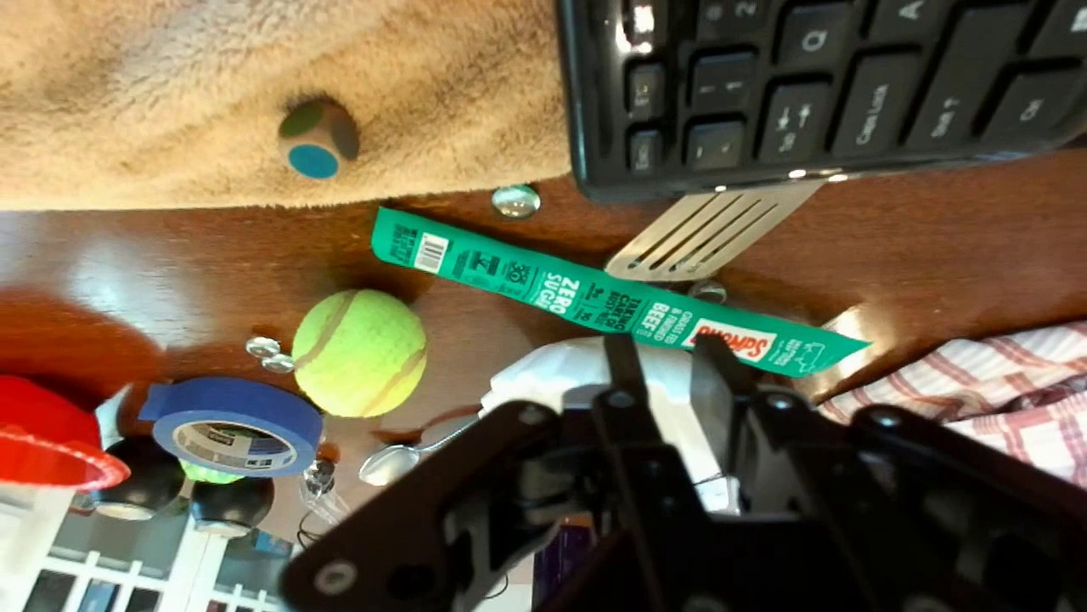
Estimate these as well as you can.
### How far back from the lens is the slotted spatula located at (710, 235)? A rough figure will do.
around 24cm

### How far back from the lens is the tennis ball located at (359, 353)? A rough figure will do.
around 28cm

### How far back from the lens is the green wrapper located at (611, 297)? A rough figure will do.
around 29cm

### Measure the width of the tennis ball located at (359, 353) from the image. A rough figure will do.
around 6cm

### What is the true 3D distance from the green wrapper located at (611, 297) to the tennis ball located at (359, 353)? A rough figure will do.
around 12cm

